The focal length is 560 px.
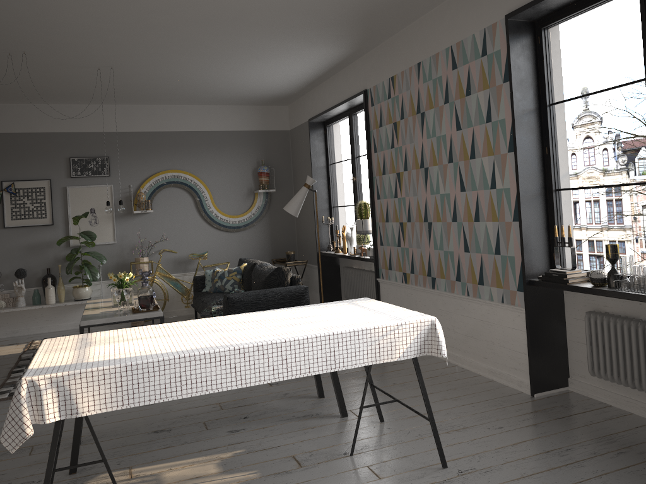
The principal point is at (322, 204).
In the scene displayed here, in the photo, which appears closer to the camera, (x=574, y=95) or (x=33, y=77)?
(x=33, y=77)

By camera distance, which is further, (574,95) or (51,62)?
(574,95)

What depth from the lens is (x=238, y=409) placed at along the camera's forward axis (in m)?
3.93

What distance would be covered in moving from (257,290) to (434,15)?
3.08 meters

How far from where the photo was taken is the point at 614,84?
39.3 metres

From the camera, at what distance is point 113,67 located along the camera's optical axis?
19.3 feet

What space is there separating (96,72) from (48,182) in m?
2.12

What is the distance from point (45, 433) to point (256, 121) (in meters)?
5.52

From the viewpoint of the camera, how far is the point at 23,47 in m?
5.03

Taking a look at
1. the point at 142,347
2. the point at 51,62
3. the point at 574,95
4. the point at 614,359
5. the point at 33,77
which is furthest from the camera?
the point at 574,95

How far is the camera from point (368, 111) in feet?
19.6

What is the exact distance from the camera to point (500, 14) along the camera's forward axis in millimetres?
3938

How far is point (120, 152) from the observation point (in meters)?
7.70

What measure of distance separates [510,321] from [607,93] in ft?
136

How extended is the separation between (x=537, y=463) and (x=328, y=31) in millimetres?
3841

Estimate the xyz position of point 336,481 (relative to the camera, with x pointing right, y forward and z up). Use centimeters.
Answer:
(7, 279, -139)

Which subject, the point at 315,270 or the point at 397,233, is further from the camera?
the point at 315,270

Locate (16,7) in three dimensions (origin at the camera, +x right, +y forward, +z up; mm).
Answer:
(-2266, 4122, 1449)

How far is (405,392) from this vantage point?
4.04 m

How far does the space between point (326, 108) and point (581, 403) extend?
4.60m

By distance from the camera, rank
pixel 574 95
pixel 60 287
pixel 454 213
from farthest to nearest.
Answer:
1. pixel 574 95
2. pixel 60 287
3. pixel 454 213

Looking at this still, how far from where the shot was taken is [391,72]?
5.47 metres

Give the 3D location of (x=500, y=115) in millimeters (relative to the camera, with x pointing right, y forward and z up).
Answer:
(1273, 4001, 633)
